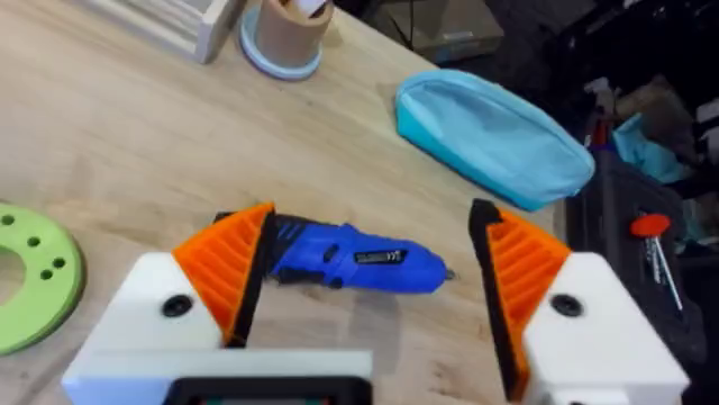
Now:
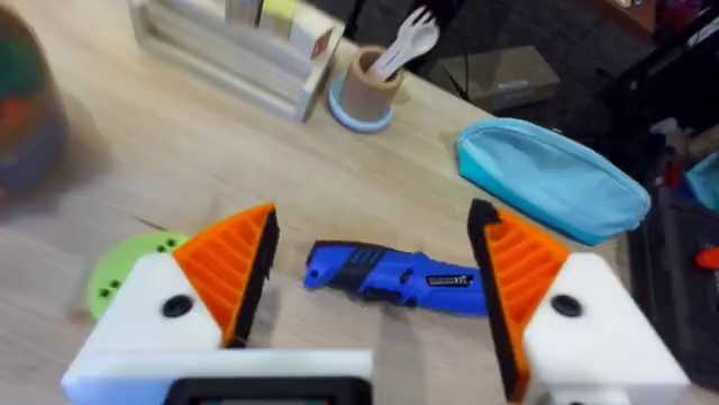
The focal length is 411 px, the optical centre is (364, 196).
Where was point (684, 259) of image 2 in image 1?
[620, 226]
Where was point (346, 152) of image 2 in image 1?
[263, 103]
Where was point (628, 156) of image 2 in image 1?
[563, 115]
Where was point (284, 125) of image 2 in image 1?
[182, 67]
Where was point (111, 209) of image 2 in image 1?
out of view
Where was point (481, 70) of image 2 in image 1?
[426, 18]
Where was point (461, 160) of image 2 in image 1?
[399, 116]
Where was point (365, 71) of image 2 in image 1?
[285, 4]
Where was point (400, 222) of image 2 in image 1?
[327, 188]
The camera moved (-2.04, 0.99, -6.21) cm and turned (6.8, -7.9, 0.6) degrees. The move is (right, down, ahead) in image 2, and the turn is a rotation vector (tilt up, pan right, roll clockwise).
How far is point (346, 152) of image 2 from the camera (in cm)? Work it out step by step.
Match in image 1: (263, 103)
Lens distortion: small
Without the rotation = (263, 103) rotated by (-6.8, 7.9, -0.6) degrees = (322, 156)
Shift in x = 322 − 346 = -24 px
Pixels from centre = 322 − 364 = -42 px
Depth = (focal length × move right − pixels from centre × move ahead) / shift = (411 × (-2.04) − (-42) × (-6.21)) / (-24) = (-838.44 − 260.82) / (-24) = -1099.26 / (-24) = 45.8 cm
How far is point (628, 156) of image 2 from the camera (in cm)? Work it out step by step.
Match in image 1: (563, 115)
Lens distortion: small
Without the rotation = (563, 115) rotated by (-6.8, 7.9, -0.6) degrees = (633, 158)
Shift in x = 633 − 628 = 5 px, too small to triangulate
Depth by eye ≈ 193.3 cm
